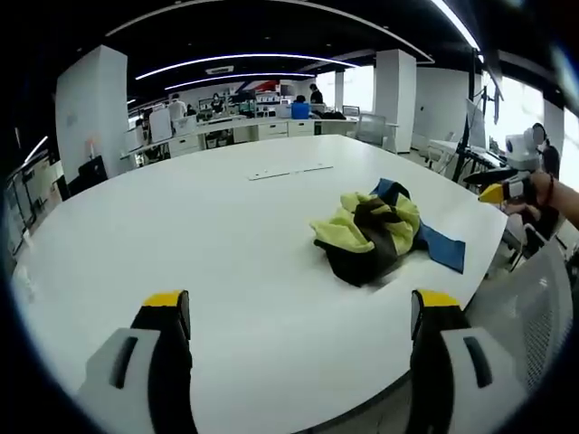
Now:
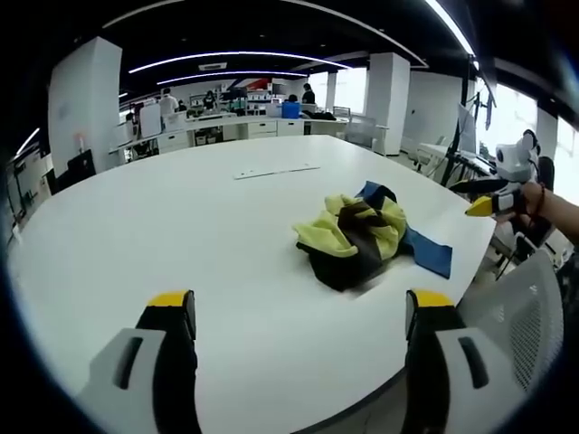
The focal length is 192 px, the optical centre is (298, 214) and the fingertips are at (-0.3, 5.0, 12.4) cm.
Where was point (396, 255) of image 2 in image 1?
[411, 250]
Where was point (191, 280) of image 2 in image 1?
[201, 280]
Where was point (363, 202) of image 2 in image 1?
[377, 199]
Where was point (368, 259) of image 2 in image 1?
[384, 254]
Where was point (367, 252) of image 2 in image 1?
[383, 248]
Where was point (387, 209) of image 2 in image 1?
[401, 205]
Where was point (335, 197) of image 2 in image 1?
[350, 195]
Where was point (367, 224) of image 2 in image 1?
[383, 220]
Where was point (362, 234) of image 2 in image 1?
[378, 230]
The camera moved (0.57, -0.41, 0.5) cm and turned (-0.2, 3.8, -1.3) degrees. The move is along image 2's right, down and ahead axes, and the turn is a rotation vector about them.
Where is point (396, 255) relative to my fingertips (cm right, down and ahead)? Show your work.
Same point in image 1: (411, 250)
Lens distortion: too large to triangulate
Estimated depth ≈ 29.8 cm
Right of the camera ≈ 17.3 cm
Down from the camera ≈ 7.3 cm
From the fingertips = (right, down, depth) - fingertips = (17.3, 7.3, 29.8) - (-0.3, 5.0, 12.4) = (17.6, 2.3, 17.4) cm
If I closed now, would that point be between the fingertips? no
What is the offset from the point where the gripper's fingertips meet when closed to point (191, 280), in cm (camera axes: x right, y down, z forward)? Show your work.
Same point in image 1: (201, 280)
Lens distortion: too large to triangulate
Estimated depth ≈ 23.9 cm
Right of the camera ≈ -15.8 cm
Down from the camera ≈ 9.9 cm
From the fingertips = (right, down, depth) - fingertips = (-15.8, 9.9, 23.9) - (-0.3, 5.0, 12.4) = (-15.5, 4.9, 11.5) cm
If I closed now, would that point be between the fingertips? no
